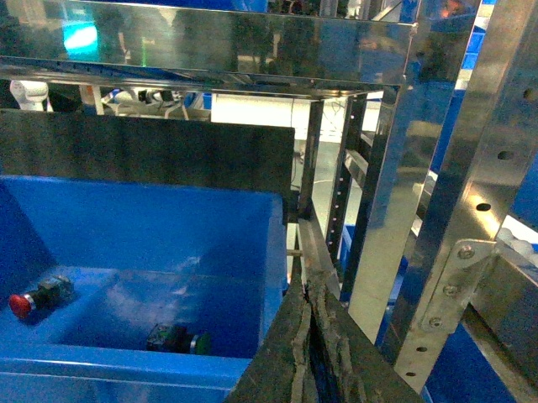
Question: how far till the fingertips are even with the perforated post seen at (471, 210)
Answer: About 7.5 inches, forward only.

